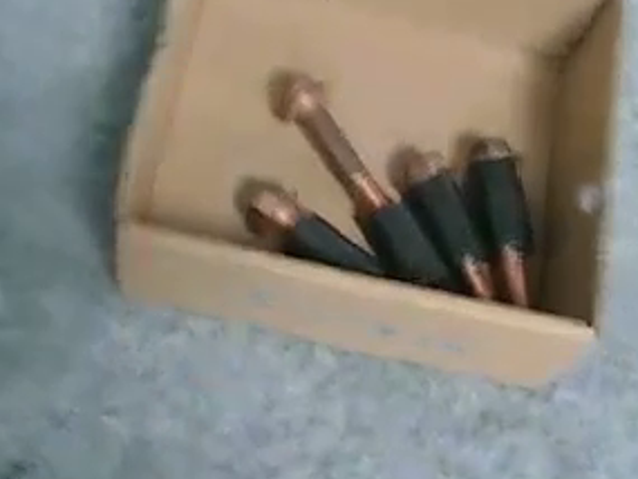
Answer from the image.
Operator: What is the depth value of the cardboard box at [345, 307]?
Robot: About 31.8 cm from the camera.
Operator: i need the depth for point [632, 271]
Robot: Around 38.7 cm.
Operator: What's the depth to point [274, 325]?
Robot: 34.1 cm.
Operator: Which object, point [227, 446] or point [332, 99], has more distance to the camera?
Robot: Point [332, 99] is farther.
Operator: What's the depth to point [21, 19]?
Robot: Around 38.4 cm.
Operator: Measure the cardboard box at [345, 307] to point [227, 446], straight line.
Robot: I'd say 6.0 cm.
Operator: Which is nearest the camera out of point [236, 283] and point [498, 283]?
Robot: Point [236, 283], it seems.
